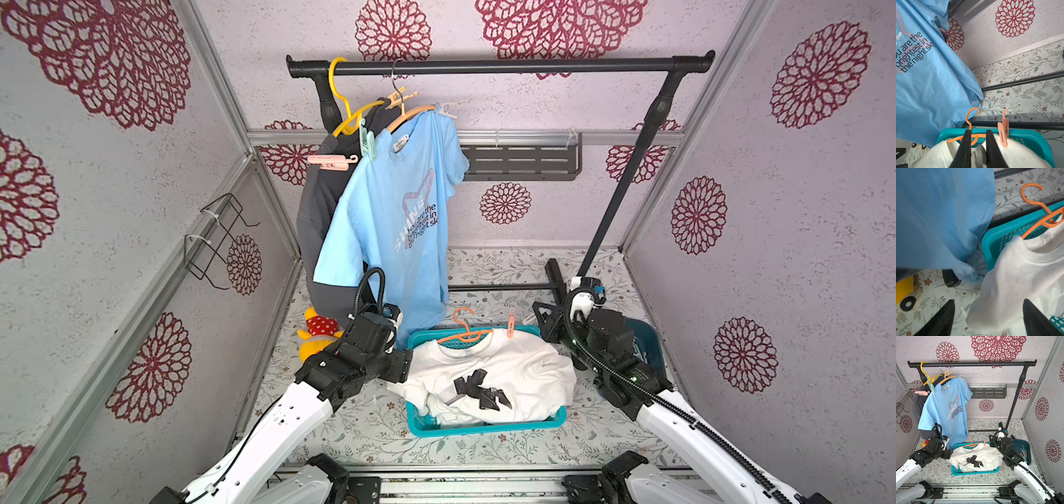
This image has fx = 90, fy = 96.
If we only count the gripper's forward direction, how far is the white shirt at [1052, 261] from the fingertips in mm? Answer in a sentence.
Only counting the approach direction, the white shirt at [1052, 261] is forward of the fingertip plane by 83 millimeters.
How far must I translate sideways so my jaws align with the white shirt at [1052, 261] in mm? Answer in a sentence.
The side offset from the fingertips to the white shirt at [1052, 261] works out to 113 millimeters to the right.
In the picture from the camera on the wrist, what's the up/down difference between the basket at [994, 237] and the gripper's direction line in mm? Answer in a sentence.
The up/down offset of the basket at [994, 237] from the tool axis, in the end effector's frame, is 26 millimeters up.
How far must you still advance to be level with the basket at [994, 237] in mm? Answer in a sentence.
The remaining forward travel before the fingers are even with the basket at [994, 237] is 116 millimeters.
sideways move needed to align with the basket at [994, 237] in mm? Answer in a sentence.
In the left-right direction, the basket at [994, 237] is displaced from the claw by 6 millimeters to the right.
